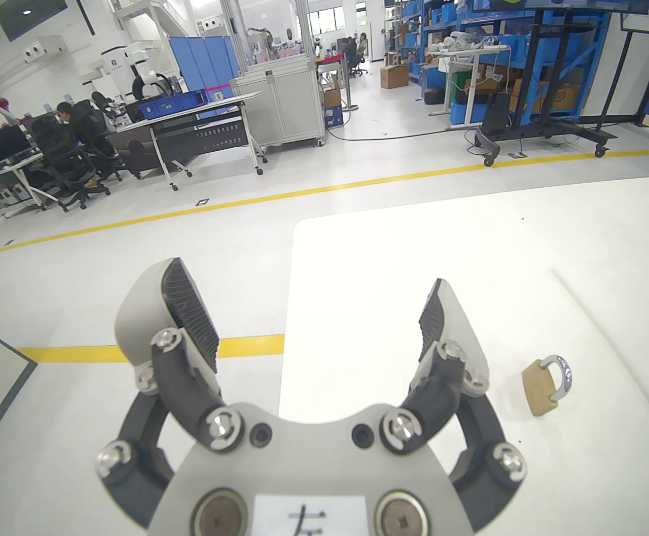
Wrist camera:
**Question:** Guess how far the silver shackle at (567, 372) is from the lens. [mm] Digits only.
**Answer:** 187

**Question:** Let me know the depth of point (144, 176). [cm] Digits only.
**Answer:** 337.0

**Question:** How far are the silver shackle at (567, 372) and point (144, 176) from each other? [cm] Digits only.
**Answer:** 438.2

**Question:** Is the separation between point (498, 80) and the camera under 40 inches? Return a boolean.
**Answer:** False

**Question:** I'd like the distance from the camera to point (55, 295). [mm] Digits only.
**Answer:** 1788

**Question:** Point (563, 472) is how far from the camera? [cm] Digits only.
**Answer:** 18.6

